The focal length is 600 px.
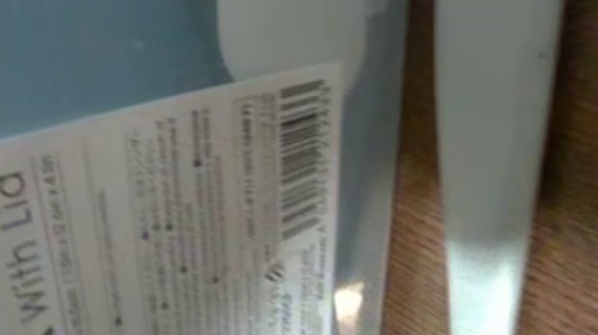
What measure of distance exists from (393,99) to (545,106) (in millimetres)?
33

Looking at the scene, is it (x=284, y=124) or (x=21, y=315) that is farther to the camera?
(x=284, y=124)

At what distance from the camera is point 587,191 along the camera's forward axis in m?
0.10

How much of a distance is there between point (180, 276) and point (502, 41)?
6.4 cm

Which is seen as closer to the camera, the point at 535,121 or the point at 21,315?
the point at 21,315

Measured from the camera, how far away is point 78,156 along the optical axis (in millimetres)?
73

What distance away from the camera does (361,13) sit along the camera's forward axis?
120mm

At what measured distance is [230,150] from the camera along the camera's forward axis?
90 millimetres

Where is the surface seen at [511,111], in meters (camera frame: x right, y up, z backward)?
(0.037, 0.010, -0.103)

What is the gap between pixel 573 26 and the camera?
0.09 metres

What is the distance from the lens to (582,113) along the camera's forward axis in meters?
0.10

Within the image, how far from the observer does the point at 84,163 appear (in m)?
0.07

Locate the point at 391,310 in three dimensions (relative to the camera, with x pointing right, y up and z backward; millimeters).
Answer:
(22, -34, -141)

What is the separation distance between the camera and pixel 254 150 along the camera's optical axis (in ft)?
0.30

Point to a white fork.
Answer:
(291, 6)

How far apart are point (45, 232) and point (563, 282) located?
8.6cm

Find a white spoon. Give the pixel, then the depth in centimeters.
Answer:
(489,210), 11.1 centimeters

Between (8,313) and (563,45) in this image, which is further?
(563,45)
